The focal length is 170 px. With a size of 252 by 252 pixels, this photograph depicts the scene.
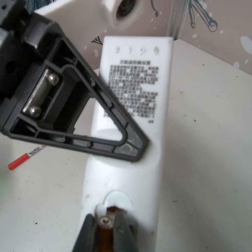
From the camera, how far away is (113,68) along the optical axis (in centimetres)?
11.4

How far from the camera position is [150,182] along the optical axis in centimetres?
10.1

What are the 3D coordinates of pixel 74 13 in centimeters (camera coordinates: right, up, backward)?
(-3.7, 7.5, -11.7)

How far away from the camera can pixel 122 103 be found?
0.357 ft

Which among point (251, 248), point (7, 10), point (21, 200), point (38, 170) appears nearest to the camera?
point (7, 10)

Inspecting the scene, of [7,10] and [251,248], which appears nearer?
[7,10]

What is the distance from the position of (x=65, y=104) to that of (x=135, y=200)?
0.074m

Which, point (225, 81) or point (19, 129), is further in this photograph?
point (225, 81)

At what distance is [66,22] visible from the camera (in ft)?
0.384

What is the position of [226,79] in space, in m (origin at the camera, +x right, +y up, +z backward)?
(0.281, 0.124, -0.523)

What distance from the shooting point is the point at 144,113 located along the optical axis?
10.7 cm

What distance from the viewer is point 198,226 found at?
0.923 feet

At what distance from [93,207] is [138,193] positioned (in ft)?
0.091

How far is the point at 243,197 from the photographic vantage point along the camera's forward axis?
1.027 feet

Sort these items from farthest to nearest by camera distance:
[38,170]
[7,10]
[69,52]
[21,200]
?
[38,170] > [21,200] > [69,52] > [7,10]

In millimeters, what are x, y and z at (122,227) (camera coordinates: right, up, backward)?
(-2, -45, -80)

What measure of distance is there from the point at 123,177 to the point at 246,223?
28.5 cm

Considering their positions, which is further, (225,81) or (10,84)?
(225,81)

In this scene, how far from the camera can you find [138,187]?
0.100 metres

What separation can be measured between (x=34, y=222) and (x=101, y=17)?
300 millimetres

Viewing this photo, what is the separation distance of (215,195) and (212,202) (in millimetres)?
14

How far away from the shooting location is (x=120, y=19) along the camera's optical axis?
0.135 meters

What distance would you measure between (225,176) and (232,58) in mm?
428
